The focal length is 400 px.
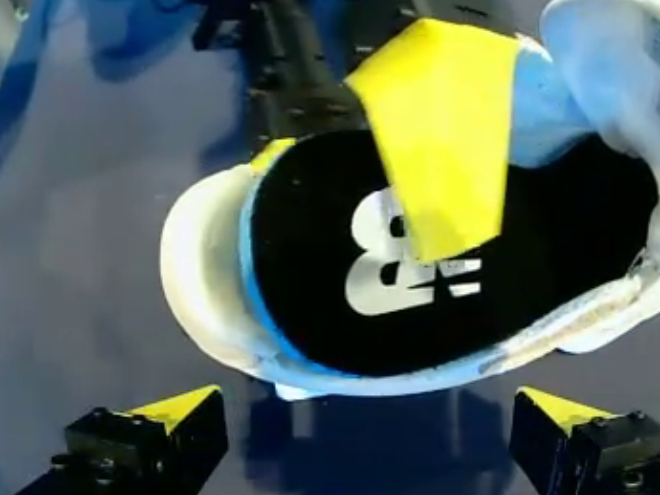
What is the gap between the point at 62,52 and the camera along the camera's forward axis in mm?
285

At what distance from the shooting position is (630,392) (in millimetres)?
168

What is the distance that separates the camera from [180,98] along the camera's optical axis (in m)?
0.25

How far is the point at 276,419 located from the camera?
0.630 ft

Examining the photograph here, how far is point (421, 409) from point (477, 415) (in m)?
0.03

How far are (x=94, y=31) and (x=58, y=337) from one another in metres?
0.26

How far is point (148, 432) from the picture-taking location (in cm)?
7.2

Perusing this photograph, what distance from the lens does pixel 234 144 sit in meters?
0.23

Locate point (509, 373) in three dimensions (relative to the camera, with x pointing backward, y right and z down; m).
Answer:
(-0.182, 0.090, 0.064)

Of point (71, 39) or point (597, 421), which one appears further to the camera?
point (71, 39)

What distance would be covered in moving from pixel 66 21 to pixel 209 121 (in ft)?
0.84

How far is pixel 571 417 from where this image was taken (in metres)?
0.07

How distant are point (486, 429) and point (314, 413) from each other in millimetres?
88

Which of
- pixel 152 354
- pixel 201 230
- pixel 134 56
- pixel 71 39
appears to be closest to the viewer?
pixel 201 230

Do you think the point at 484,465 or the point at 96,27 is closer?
the point at 484,465

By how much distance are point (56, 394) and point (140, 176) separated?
156mm

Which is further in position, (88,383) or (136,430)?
(88,383)

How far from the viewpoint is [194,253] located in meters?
0.09

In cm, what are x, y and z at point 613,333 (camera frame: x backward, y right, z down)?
(-16.8, 14.6, 4.5)

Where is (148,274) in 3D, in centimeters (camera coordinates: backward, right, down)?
(-21.9, -10.7, 1.5)

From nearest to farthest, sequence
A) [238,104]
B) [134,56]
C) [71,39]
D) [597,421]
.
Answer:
1. [597,421]
2. [238,104]
3. [134,56]
4. [71,39]

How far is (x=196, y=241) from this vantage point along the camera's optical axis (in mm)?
90
